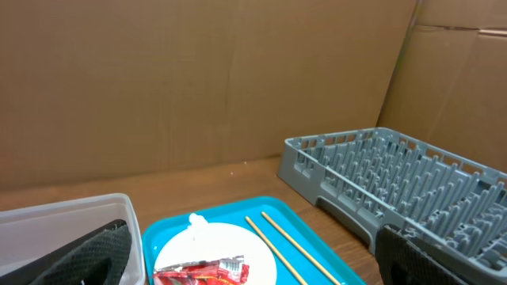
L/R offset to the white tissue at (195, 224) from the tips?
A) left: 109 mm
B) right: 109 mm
A
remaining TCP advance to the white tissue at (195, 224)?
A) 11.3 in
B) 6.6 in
A
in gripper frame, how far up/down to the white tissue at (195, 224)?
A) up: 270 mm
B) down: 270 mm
B
